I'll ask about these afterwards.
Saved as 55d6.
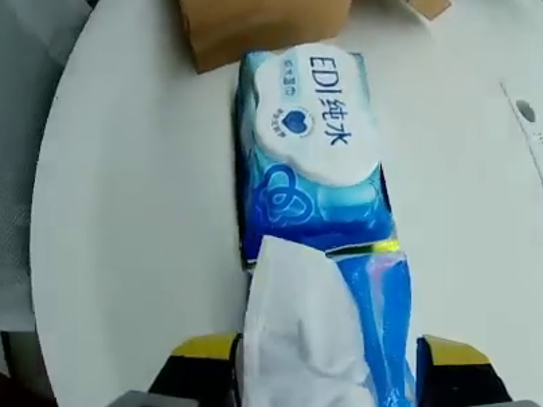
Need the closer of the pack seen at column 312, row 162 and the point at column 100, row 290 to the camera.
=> the pack seen at column 312, row 162
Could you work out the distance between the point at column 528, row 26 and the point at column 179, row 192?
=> about 73.8cm
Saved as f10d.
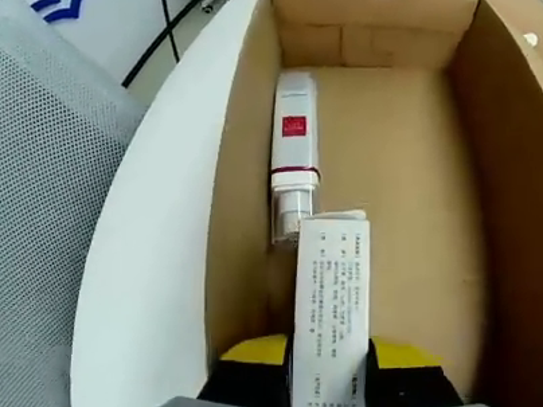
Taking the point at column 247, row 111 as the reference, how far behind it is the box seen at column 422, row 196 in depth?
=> about 3.1cm
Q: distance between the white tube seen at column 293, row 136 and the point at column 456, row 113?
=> about 13.4cm
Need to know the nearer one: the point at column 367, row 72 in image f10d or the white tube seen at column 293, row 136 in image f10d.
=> the white tube seen at column 293, row 136 in image f10d
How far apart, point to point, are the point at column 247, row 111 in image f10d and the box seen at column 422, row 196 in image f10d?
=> about 12.1cm
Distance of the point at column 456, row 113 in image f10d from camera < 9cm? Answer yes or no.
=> no
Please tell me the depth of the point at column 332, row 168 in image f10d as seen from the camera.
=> about 18.3cm
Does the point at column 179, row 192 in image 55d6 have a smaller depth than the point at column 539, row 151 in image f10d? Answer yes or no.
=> no
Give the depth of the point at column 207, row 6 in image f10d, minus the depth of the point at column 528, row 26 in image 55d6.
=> 125.2cm
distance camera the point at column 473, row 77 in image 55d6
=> about 26.1cm
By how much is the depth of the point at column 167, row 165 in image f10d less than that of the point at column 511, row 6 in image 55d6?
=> 13.3cm
